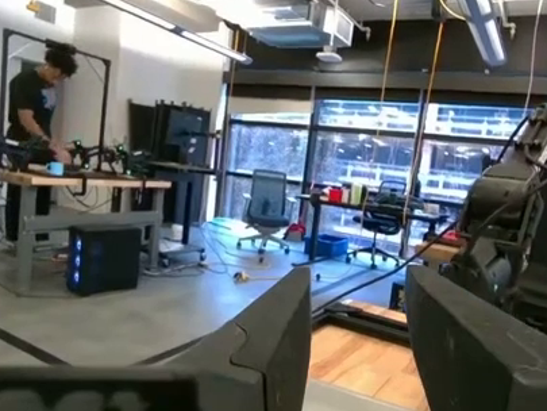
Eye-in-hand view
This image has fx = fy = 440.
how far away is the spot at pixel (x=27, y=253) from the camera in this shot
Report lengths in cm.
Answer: 370.8 cm
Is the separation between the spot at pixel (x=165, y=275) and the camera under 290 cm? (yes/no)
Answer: No
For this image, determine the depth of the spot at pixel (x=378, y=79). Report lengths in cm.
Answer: 528.7 cm
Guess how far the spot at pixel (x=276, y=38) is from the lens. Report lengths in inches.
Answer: 225.7 in
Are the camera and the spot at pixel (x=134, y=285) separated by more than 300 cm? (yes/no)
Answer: Yes
